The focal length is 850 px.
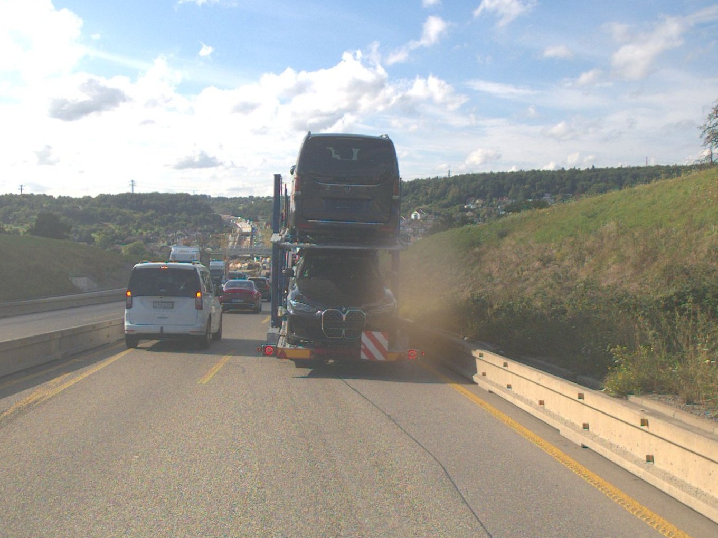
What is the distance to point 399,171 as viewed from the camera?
45.6 feet

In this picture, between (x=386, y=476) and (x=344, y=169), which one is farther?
(x=344, y=169)

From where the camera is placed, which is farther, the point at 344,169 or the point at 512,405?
the point at 344,169

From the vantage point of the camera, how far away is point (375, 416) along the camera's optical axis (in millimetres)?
9631

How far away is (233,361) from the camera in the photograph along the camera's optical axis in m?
15.9

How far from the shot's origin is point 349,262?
49.8 feet

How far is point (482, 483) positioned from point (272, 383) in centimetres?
631

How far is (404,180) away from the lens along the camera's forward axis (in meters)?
14.1

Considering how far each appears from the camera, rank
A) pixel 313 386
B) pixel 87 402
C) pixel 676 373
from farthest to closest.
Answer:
pixel 313 386
pixel 676 373
pixel 87 402

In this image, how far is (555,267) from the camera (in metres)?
36.4

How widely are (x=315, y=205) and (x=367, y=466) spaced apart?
7398 millimetres

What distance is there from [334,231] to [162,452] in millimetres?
7395

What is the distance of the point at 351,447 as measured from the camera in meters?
7.75

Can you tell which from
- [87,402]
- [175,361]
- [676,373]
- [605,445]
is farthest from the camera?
[175,361]

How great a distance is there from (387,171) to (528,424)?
18.8 ft

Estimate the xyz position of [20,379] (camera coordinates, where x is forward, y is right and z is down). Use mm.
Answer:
(12354, -4998, 1555)

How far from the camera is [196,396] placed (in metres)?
10.9

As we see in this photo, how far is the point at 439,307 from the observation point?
33480 mm

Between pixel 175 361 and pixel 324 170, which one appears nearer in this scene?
pixel 324 170

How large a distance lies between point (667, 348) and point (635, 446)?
5977 mm

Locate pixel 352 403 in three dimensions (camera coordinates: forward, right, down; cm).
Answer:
(1061, -8, 160)

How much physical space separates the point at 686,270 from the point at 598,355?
8756mm

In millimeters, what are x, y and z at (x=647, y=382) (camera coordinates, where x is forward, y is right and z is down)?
(11708, 3904, 1459)
